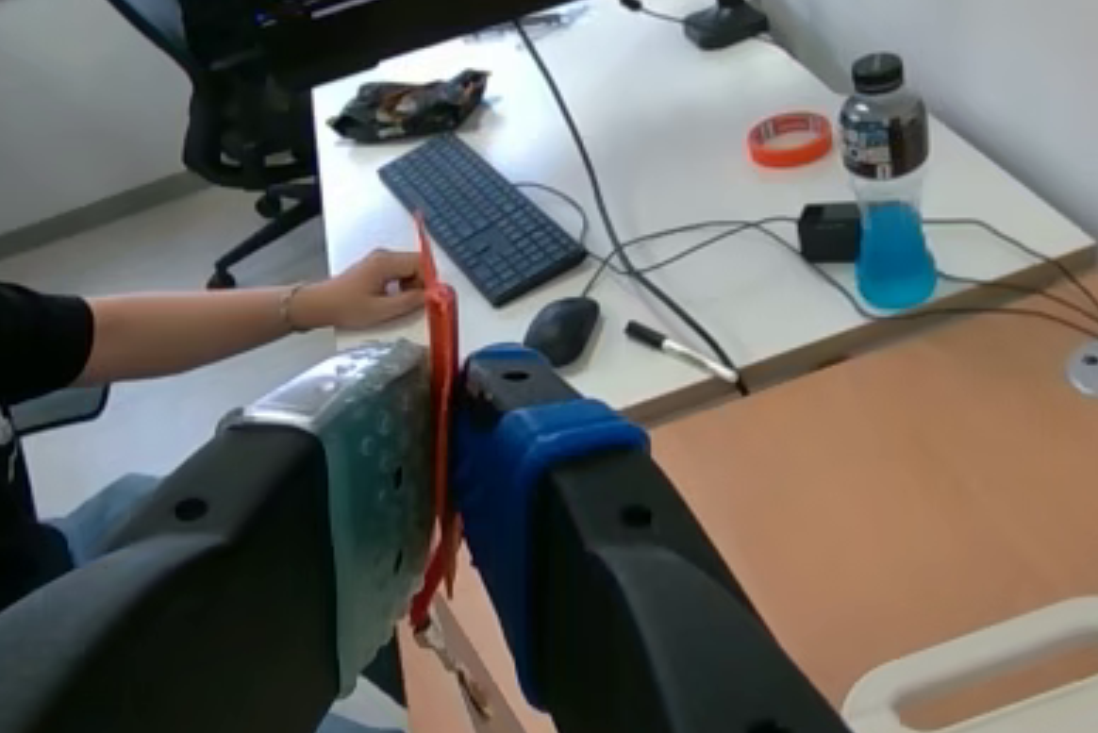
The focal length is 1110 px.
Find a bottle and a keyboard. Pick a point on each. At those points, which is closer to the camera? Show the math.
Bottle: at (887, 117), depth ≈ 86.9 cm
Keyboard: at (496, 236), depth ≈ 122.6 cm
Depths: 86.9 < 122.6
Answer: bottle
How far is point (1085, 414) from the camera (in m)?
0.84
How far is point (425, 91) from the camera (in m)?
1.53
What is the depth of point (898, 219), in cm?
95.0
